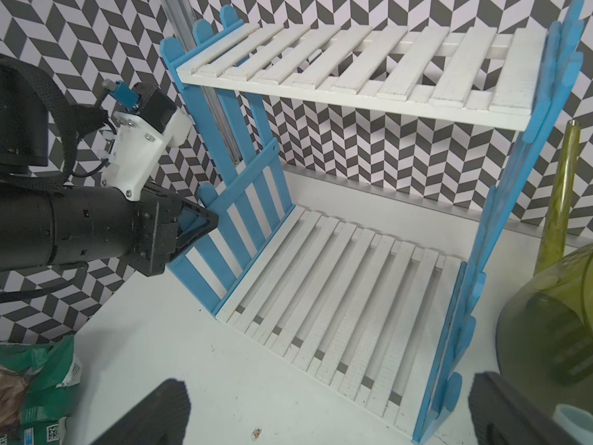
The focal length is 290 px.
Which one is more in the foreground, the surface at (x=367, y=393) or the surface at (x=4, y=336)?
Answer:
The surface at (x=367, y=393).
Can you tell if the surface at (x=497, y=19) is more than 60 centimetres away from the camera? True or false?
Answer:
False.
What's the 3D distance the surface at (x=413, y=13) to the surface at (x=155, y=317)? Roughly is fine. Spell it out.
Answer:
Fifty-two centimetres.
